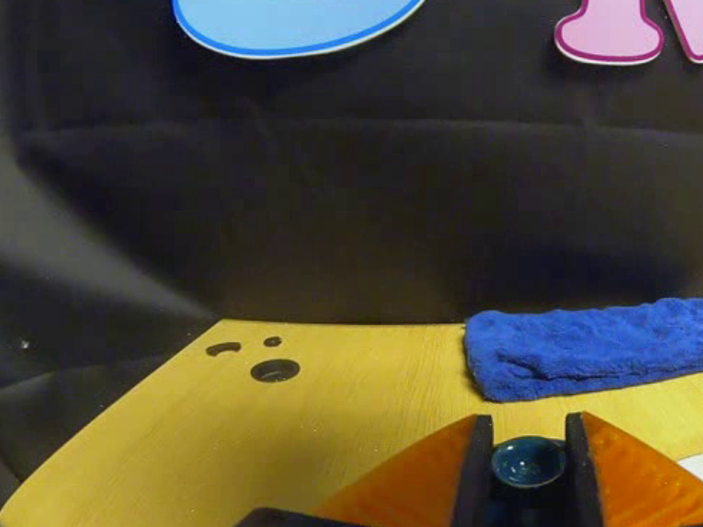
Operator: Not the pixel distance, the real one: how far is pixel (662, 221) from pixel (132, 254)? Answer in centimetres. Spell it out.
Robot: sixty-seven centimetres
Operator: Not the pixel distance, the real one: how far is pixel (352, 408) from pixel (252, 291)? Answer in centimetres. Spell it out.
Robot: twenty-four centimetres
Operator: Not the pixel distance, the real one: how far is pixel (348, 176) from pixel (354, 404)? Answer in centimetres. Spell it out.
Robot: twenty-five centimetres
Operator: how far behind pixel (348, 176), depth-wise, is pixel (252, 291)? Answer in centimetres. Spell it out.
Robot: twelve centimetres
Operator: What is the depth value of pixel (132, 254)? Answer in centimetres. Spell it out.
Robot: fifty-nine centimetres
Operator: Depth of pixel (354, 404) from the viewer? Answer in centimetres. Spell it out.
Robot: forty-two centimetres
